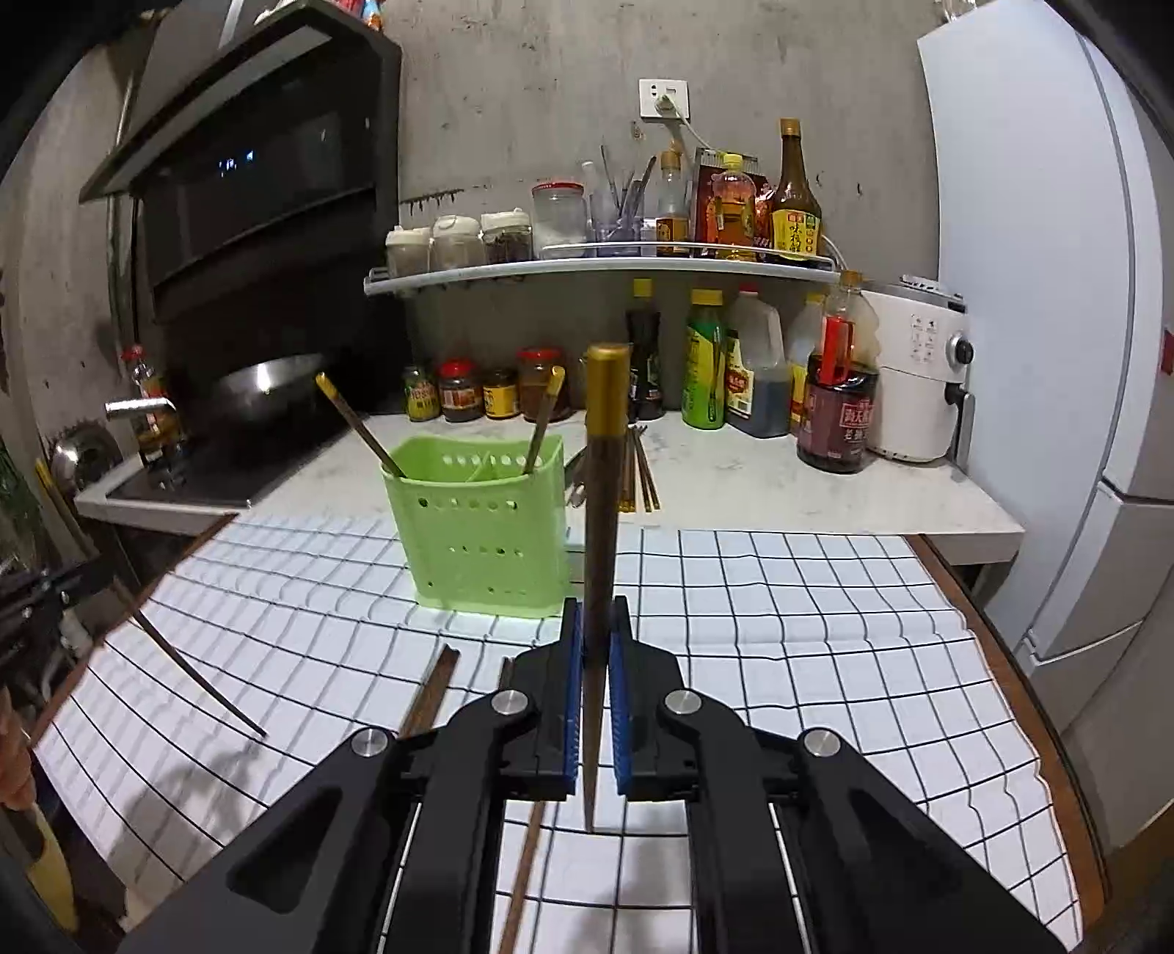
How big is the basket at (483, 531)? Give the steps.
Physical size ≈ 15.2 cm
Edge pixels: (472, 440), (479, 612)
Size in the image = sqrt((479 - 472)^2 + (612 - 440)^2) = 172 px
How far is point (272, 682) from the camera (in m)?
0.284
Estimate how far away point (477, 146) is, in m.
0.629
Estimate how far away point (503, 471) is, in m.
0.399
